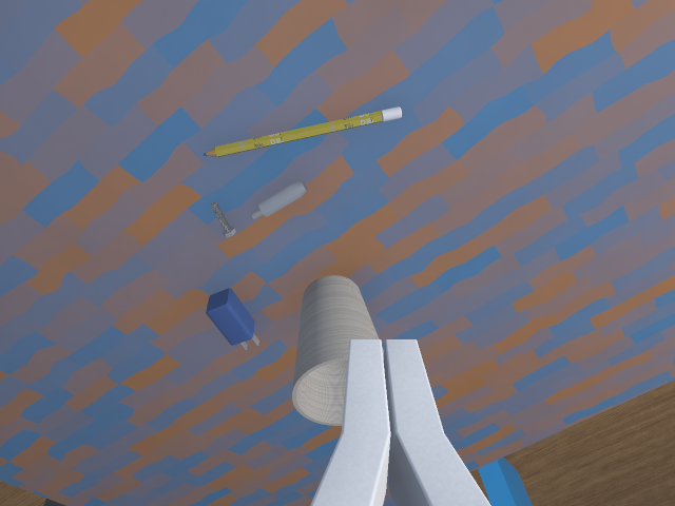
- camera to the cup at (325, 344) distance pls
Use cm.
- 33.5 centimeters
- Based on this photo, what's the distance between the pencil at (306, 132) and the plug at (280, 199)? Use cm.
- 5.7 centimeters
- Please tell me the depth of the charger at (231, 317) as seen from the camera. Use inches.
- 15.7 inches
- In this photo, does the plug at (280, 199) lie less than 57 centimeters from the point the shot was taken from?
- yes
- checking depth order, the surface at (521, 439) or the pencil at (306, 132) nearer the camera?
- the pencil at (306, 132)
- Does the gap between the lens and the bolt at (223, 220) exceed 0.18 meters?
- yes
